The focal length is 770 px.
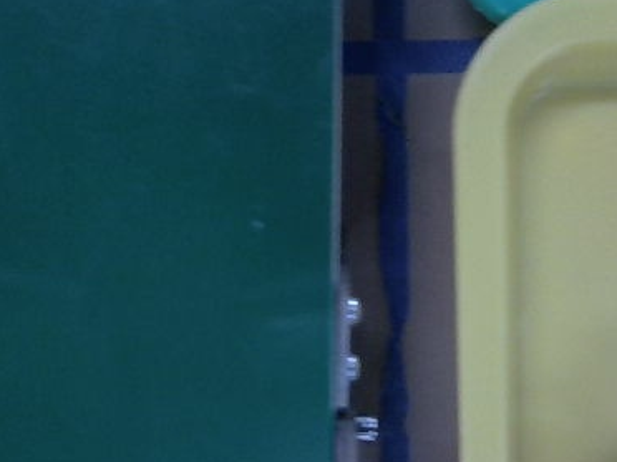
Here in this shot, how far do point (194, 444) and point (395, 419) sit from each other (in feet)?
0.30

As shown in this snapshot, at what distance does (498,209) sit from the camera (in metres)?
0.21

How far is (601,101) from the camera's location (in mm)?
234

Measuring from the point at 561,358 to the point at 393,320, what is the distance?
0.185 ft

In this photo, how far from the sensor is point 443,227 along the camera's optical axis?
0.806ft

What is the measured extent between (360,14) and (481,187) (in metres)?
0.07

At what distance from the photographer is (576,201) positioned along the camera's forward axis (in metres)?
0.24

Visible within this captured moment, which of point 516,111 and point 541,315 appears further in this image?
point 541,315

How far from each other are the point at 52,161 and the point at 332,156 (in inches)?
2.51

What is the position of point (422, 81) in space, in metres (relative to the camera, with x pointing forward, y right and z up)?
(0.240, 0.035, 0.046)

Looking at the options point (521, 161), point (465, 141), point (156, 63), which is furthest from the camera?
point (521, 161)

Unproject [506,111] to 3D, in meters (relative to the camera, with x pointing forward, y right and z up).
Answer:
(0.210, 0.054, 0.033)

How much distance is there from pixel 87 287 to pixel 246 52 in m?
0.07

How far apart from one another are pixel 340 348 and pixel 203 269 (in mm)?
38

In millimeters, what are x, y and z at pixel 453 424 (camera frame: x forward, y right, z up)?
(256, 49, -65)

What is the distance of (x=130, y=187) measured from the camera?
0.18m

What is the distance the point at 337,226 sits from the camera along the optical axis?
177 mm

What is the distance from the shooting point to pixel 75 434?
0.19m

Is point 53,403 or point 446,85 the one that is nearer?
point 53,403

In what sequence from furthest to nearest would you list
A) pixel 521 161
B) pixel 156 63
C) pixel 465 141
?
pixel 521 161 > pixel 465 141 > pixel 156 63

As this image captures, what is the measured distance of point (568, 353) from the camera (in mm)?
248

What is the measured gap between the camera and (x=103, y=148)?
17.8 centimetres

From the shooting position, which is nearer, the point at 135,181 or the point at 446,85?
the point at 135,181
